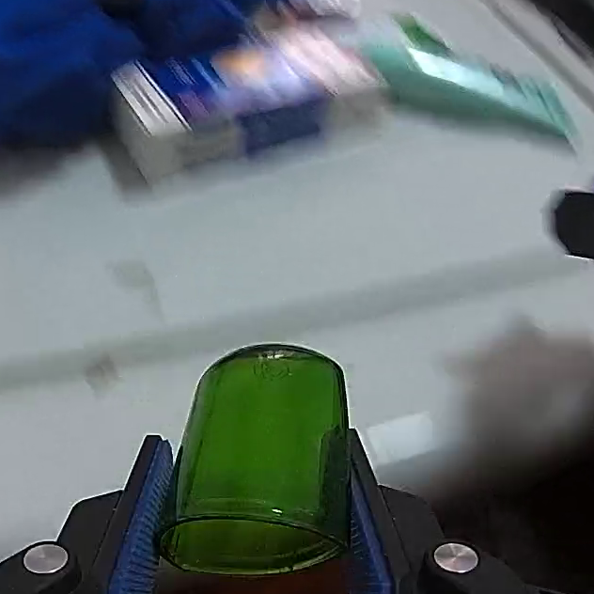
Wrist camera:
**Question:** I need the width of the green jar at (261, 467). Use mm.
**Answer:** 31 mm

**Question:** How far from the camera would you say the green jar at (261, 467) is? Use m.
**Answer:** 0.097 m

